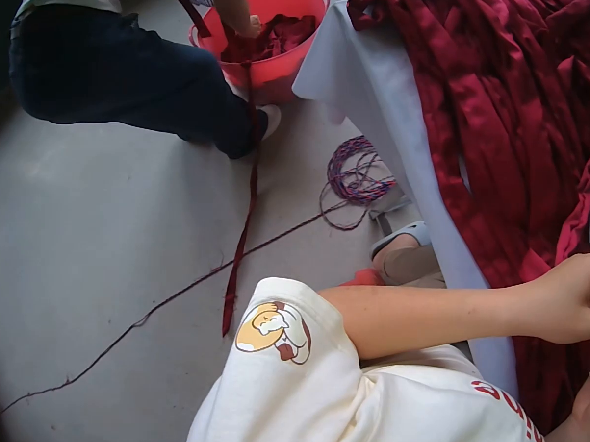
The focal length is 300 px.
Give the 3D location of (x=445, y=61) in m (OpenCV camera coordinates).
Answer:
(0.160, -0.191, 0.279)

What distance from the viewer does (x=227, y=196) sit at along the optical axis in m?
1.137

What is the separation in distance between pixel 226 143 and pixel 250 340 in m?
0.959

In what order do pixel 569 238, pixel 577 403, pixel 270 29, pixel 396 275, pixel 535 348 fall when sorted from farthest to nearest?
pixel 270 29, pixel 396 275, pixel 535 348, pixel 569 238, pixel 577 403

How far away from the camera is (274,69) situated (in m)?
0.912

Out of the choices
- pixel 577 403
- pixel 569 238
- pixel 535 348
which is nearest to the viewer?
pixel 577 403

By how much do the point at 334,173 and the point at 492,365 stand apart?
88.8 cm

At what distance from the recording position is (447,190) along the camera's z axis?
12.16 inches

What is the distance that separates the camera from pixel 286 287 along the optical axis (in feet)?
0.690

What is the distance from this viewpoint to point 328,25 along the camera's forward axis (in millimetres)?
392

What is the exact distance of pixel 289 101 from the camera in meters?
1.121

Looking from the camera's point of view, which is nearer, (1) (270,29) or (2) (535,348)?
(2) (535,348)

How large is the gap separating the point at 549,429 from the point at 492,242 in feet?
0.934

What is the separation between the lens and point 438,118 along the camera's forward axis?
0.304 metres

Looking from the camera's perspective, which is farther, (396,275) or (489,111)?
(396,275)

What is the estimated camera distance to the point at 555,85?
0.828 feet

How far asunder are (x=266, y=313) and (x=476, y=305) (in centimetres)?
15.8

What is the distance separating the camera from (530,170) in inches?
9.58

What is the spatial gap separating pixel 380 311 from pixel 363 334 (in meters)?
0.031

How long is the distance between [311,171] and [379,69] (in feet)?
2.565

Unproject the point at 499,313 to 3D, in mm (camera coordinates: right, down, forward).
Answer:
(153, 68, 181)

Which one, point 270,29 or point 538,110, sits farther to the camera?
point 270,29

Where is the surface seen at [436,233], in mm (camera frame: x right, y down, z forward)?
(164, 13, 324)
